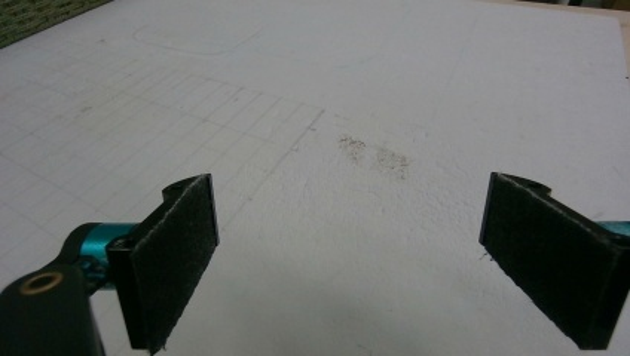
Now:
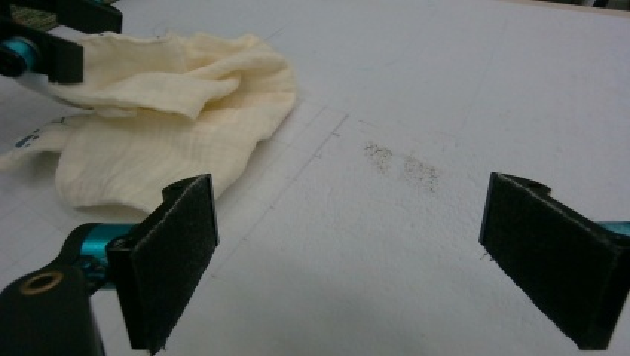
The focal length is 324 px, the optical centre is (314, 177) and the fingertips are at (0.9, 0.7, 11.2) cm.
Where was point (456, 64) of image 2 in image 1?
[428, 60]
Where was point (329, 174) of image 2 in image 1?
[305, 166]
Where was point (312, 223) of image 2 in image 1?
[289, 212]
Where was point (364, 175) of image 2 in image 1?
[339, 166]
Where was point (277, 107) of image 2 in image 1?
[256, 105]
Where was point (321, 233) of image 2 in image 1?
[297, 221]
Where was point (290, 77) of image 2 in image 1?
[269, 77]
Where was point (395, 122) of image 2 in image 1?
[369, 115]
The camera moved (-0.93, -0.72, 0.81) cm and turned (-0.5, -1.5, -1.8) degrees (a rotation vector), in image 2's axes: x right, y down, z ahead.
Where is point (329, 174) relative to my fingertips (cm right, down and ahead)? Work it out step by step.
Match in image 1: (305, 166)
Lens distortion: small
With the camera's turn undone = (305, 166) rotated by (0.5, 1.5, 1.8) degrees = (314, 163)
Shift in x = 314 - 329 = -15 px
Pixels from centre = 314 - 314 = 0 px
Depth = (focal length * move right - pixels from centre * move ahead) / shift = (324 * (-0.93) - 0 * 0.81) / (-15) = (-301.32 - 0) / (-15) = -301.32 / (-15) = 20.1 cm
Right of the camera = (x - centre x) * depth / focal length = (329 - 314) * 20.1 / 324 = 0.9 cm
Down from the camera = (y - centre y) * depth / focal length = (174 - 177) * 20.1 / 324 = -0.2 cm
From the fingertips = (right, down, depth) - fingertips = (0.9, -0.2, 20.1) - (0.9, 0.7, 11.2) = (0.0, -0.9, 8.9) cm
Would closing now pinch that exact spot? no
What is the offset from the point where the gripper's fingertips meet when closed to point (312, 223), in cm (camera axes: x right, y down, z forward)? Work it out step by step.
Match in image 1: (289, 212)
Lens distortion: small
With the camera's turn undone = (289, 212) rotated by (0.5, 1.5, 1.8) degrees = (296, 208)
Shift in x = 296 - 312 = -16 px
Pixels from centre = 296 - 314 = -18 px
Depth = (focal length * move right - pixels from centre * move ahead) / shift = (324 * (-0.93) - (-18) * 0.81) / (-16) = (-301.32 - (-14.58)) / (-16) = -286.74 / (-16) = 17.9 cm
Right of the camera = (x - centre x) * depth / focal length = (312 - 314) * 17.9 / 324 = -0.1 cm
Down from the camera = (y - centre y) * depth / focal length = (223 - 177) * 17.9 / 324 = 2.5 cm
From the fingertips = (right, down, depth) - fingertips = (-0.1, 2.5, 17.9) - (0.9, 0.7, 11.2) = (-1.0, 1.8, 6.7) cm
Would closing now pinch that exact spot? no
